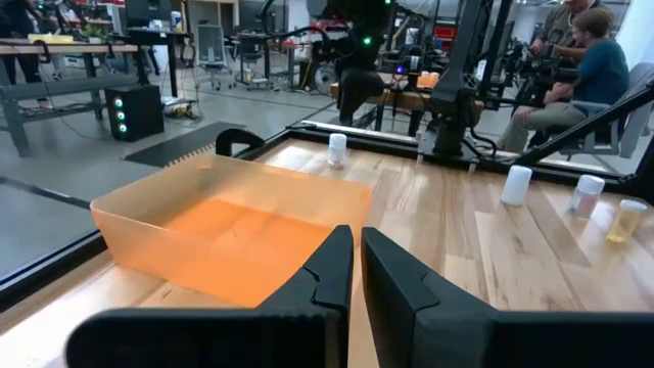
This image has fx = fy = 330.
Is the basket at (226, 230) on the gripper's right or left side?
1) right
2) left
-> 2) left
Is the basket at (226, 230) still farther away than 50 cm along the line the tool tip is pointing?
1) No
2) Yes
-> 1) No
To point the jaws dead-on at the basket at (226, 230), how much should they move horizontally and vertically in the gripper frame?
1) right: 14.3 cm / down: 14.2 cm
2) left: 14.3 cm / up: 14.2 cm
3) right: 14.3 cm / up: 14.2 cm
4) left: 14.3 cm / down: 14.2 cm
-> 4) left: 14.3 cm / down: 14.2 cm
